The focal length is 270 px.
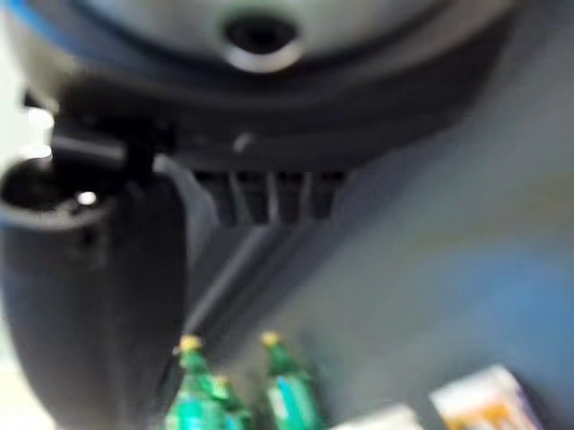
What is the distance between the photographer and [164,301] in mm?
73

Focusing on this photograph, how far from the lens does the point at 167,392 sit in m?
0.11

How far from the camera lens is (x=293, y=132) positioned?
0.06m

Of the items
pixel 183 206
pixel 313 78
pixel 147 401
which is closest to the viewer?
pixel 313 78

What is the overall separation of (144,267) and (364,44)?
64 millimetres

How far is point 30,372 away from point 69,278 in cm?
3.3

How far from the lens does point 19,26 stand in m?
0.04

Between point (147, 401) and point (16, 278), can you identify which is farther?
point (147, 401)

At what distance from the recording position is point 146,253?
6.3 centimetres

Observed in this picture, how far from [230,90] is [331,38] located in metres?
0.02

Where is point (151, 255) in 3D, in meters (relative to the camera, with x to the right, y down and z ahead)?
(-0.032, 0.008, 0.065)

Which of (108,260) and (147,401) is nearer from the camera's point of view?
(108,260)

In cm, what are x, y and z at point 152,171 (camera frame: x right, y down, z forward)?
(-3.2, -1.3, 6.5)

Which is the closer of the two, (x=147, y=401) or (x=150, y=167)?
(x=150, y=167)

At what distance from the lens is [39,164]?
0.06 meters

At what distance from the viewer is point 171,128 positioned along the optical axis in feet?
0.20

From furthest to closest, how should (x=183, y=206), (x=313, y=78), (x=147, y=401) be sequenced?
(x=147, y=401), (x=183, y=206), (x=313, y=78)

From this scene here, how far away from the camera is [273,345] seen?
424mm

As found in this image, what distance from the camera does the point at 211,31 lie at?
4.5 centimetres

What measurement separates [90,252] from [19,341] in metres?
0.03

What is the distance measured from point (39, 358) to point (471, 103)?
11.0 cm

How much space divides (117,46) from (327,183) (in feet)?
0.24

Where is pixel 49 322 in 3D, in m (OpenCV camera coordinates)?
(-0.050, 0.021, 0.057)
